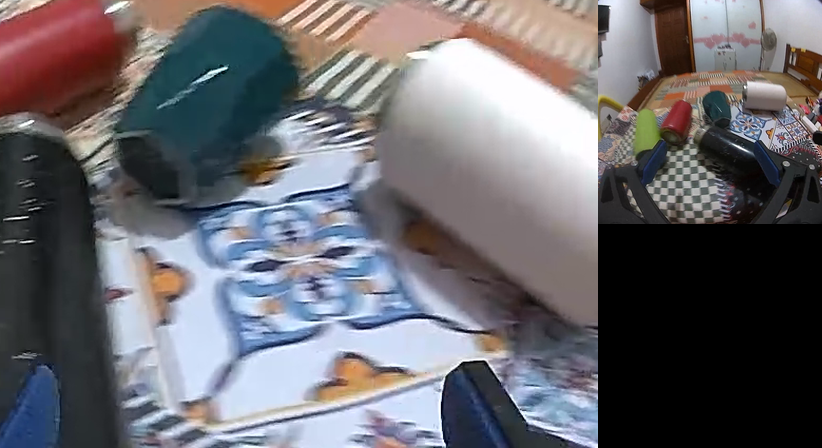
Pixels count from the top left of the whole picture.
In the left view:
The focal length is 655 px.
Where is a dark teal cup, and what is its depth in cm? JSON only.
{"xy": [202, 114], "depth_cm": 28.4}
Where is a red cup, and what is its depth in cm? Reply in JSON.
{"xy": [23, 61], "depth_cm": 31.1}
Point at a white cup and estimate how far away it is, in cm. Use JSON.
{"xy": [529, 188], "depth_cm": 24.6}
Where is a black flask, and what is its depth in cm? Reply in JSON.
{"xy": [32, 259], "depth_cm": 19.9}
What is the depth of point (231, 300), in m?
0.27
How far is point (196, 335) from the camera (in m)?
0.26
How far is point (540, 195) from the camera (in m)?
0.24
